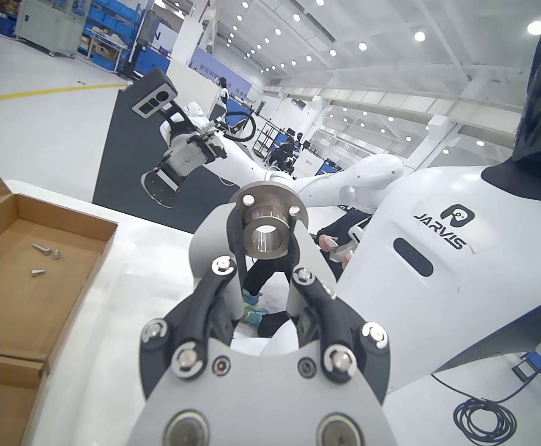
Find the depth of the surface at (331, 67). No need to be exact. The surface at (331, 67) sits about 6.67 m away.
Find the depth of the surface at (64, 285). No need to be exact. The surface at (64, 285) sits about 0.37 m away.
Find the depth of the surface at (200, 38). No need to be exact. The surface at (200, 38) sits about 5.60 m away.
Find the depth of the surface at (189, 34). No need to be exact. The surface at (189, 34) sits about 5.31 m away.
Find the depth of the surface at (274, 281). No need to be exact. The surface at (274, 281) sits about 1.92 m away.
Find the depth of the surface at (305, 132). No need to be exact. The surface at (305, 132) sits about 7.19 m away.
